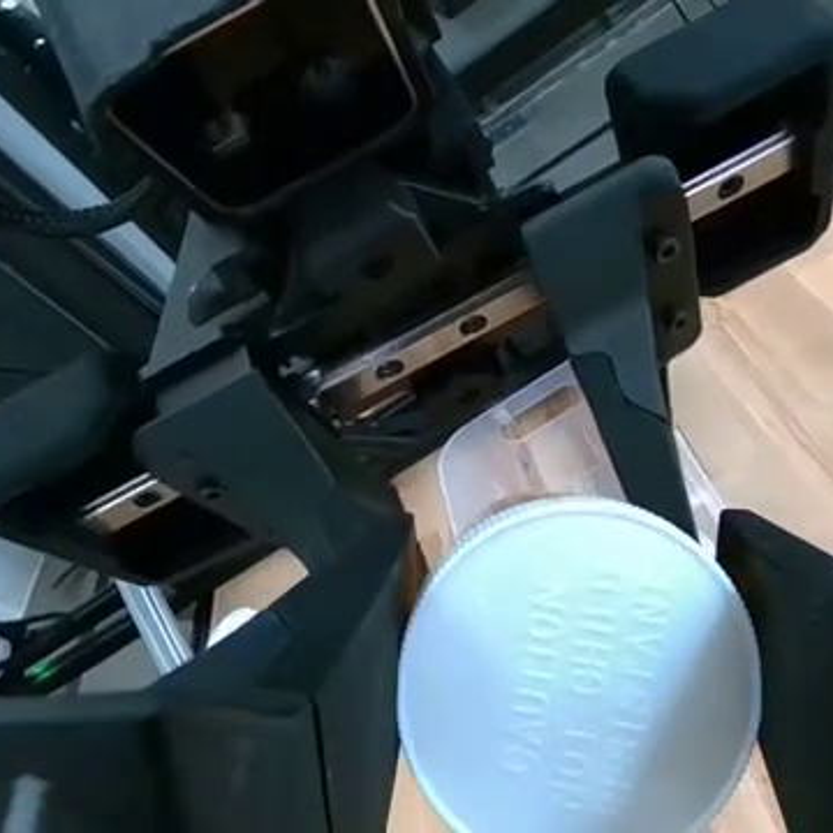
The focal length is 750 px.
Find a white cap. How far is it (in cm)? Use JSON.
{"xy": [577, 660], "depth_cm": 8.9}
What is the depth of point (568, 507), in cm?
9.0
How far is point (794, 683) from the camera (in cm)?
8.4
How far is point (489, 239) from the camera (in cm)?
14.9
